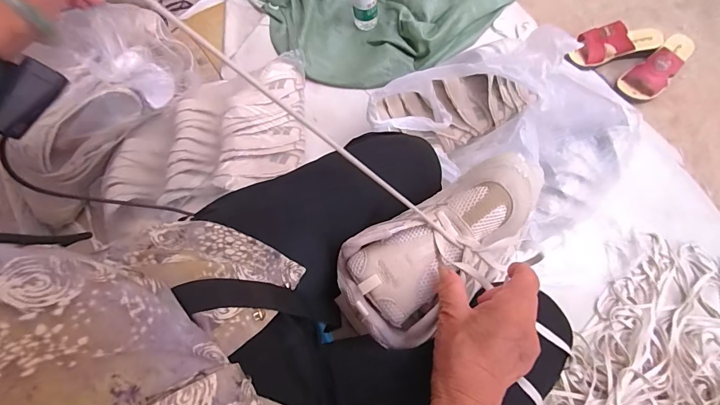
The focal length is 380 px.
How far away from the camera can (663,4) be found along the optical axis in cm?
100.9

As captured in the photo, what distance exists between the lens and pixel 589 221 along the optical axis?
0.789m

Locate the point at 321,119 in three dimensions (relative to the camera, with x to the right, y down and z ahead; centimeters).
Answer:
(-9.3, -20.0, 91.1)

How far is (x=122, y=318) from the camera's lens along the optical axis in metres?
0.199

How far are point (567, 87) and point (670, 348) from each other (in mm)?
535

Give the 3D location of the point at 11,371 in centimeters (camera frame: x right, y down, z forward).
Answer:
(-13.4, 6.5, 14.5)

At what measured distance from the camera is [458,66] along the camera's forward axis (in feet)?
2.002

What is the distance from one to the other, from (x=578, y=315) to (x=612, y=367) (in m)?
0.101

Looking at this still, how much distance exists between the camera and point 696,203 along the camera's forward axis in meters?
0.799

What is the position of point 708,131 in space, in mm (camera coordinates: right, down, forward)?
(811, -166, 880)

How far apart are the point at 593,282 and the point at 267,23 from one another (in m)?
1.027

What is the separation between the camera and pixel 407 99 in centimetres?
75.2

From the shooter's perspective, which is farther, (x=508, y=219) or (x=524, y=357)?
(x=508, y=219)

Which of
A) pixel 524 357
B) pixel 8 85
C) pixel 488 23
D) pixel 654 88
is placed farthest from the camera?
pixel 488 23

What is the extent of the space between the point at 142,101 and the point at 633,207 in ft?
3.390

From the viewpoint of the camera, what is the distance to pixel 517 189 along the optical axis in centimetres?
36.4

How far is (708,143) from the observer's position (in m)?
0.875

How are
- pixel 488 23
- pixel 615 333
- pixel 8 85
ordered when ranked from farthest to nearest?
1. pixel 488 23
2. pixel 615 333
3. pixel 8 85

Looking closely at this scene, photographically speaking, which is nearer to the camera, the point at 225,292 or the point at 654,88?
the point at 225,292

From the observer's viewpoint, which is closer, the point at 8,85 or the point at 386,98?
the point at 8,85

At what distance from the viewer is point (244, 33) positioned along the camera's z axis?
3.441 ft

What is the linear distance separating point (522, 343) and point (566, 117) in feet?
1.519

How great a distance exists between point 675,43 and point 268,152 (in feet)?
3.314
